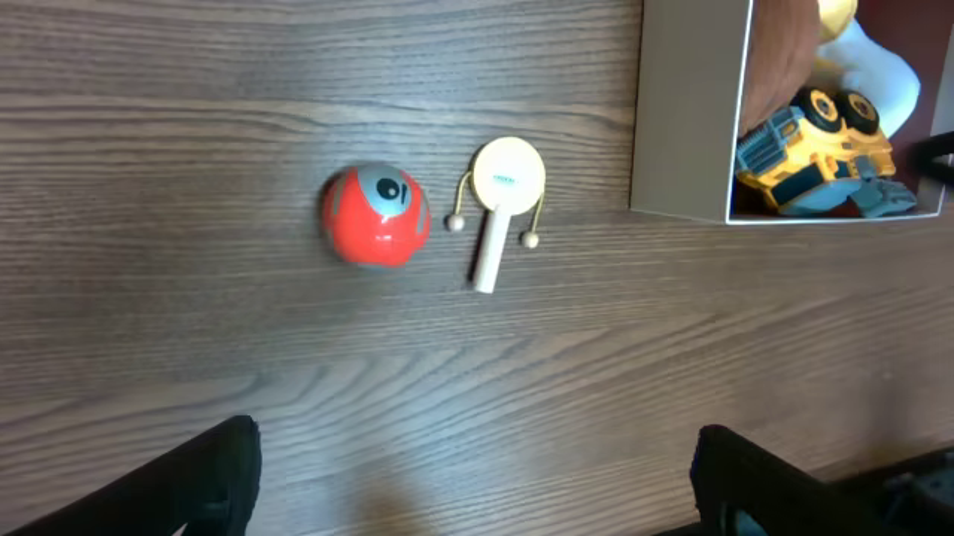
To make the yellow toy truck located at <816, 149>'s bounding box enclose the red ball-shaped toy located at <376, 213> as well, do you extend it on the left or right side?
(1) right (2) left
2
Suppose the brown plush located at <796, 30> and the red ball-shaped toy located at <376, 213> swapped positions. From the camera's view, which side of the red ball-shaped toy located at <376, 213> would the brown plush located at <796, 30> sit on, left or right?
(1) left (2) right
1
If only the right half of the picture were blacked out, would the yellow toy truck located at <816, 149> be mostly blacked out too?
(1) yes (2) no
1
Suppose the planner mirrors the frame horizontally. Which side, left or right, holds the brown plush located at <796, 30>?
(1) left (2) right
1
